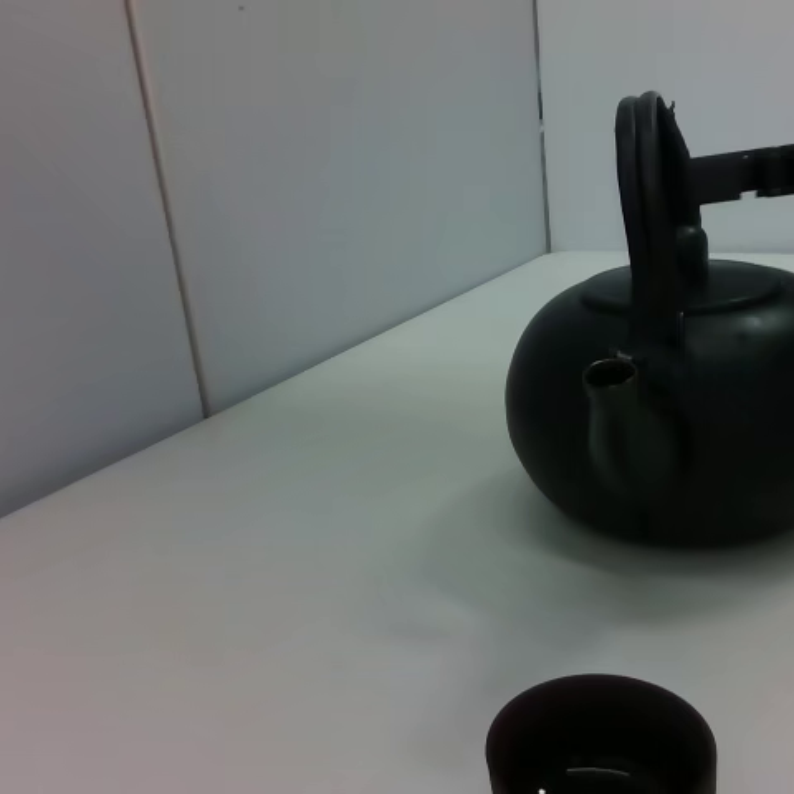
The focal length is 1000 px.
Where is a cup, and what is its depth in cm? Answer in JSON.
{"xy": [601, 751], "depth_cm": 23.6}
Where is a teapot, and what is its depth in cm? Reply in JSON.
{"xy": [702, 416], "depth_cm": 32.6}
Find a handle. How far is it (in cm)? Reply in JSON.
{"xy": [647, 200], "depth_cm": 32.9}
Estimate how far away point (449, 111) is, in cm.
70.0
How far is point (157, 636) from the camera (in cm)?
34.7
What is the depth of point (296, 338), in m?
0.610
